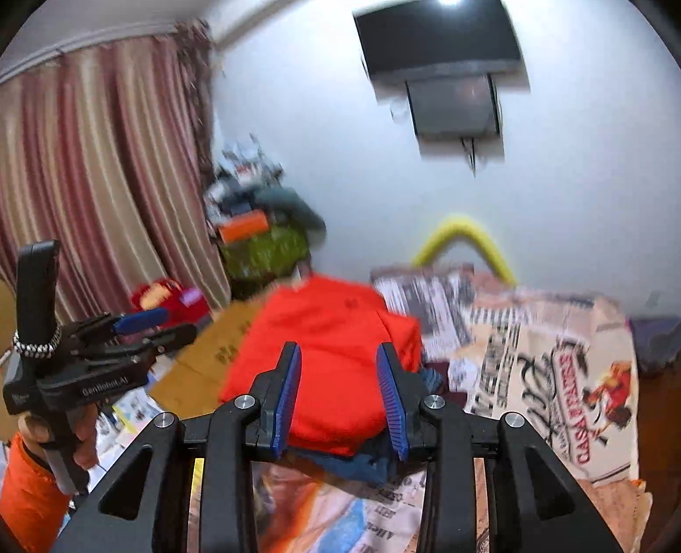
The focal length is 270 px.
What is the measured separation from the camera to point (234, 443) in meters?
0.060

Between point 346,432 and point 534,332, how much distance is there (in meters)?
0.485

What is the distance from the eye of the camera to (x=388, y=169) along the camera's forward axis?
1.351 meters

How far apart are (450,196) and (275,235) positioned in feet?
3.312

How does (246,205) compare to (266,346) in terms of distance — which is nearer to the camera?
(266,346)

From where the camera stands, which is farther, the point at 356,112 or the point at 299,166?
the point at 299,166

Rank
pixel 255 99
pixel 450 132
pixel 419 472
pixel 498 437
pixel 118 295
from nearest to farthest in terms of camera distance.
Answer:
pixel 498 437, pixel 419 472, pixel 450 132, pixel 118 295, pixel 255 99

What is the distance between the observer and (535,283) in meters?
1.169

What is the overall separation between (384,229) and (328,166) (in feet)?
1.669

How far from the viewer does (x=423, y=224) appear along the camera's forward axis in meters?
1.403

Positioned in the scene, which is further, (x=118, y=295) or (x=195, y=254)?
(x=195, y=254)

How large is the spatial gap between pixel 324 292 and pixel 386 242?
1.229 metres

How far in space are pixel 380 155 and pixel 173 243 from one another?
1.333m

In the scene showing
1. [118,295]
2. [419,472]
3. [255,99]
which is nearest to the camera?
[419,472]

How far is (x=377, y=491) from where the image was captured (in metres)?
0.287

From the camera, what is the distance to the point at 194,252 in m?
1.593

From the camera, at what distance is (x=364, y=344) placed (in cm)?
31.8

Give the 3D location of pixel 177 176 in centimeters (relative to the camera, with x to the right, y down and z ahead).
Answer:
(-104.8, -65.8, 144.2)

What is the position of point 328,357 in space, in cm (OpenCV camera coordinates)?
(-1.4, 9.6, 31.0)

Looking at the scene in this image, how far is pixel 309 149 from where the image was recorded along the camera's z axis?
154.0 cm

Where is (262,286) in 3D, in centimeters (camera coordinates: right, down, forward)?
(-51.0, 6.1, 171.6)

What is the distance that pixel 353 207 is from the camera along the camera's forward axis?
158.9 cm

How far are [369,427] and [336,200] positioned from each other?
1515mm
